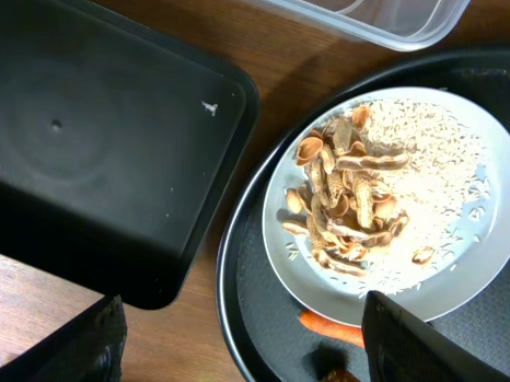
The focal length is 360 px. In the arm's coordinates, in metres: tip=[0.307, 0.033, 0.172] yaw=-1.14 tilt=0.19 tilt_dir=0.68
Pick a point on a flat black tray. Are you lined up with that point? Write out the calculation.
Flat black tray: pixel (49, 130)
Where the gripper would land: (257, 172)
Gap right in the image ≈ -0.157 m
Gap up in the image ≈ 0.026 m
Image right, in the arm's axes = (cos(yaw), sin(yaw)) = (cos(-1.14), sin(-1.14)) = (0.418, -0.909)
Image up, in the arm's axes = (-sin(yaw), cos(yaw)) = (0.909, 0.418)
Move = gap right * image right + gap up * image up = -0.157 * (0.418, -0.909) + 0.026 * (0.909, 0.418) = (-0.042, 0.154) m
Target = tip + move = (0.307, 0.033) + (-0.042, 0.154) = (0.265, 0.187) m
Distance to move = sqrt((-0.042)^2 + 0.154^2) = 0.160 m
Lined up (within 0.02 m)? 0.160 >= 0.02, so no
